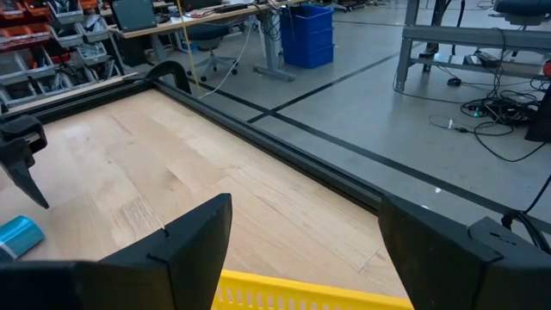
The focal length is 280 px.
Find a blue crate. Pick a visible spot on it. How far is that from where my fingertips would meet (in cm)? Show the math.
Where the fingertips would meet: pixel (303, 205), depth ≈ 10.9 cm
Blue crate: pixel (312, 59), depth ≈ 328.2 cm
Forward = object depth - fingertip depth = 328.2 - 10.9 = 317.3 cm
Right of the fingertips ≈ 41.6 cm
Down from the fingertips ≈ -117.4 cm
Straight-line distance = sqrt(forward^2 + right^2 + down^2) = sqrt(317.3^2 + 41.6^2 + (-117.4)^2) = 340.9 cm
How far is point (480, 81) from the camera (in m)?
2.613
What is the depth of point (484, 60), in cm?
230.9
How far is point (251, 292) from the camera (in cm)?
17.8
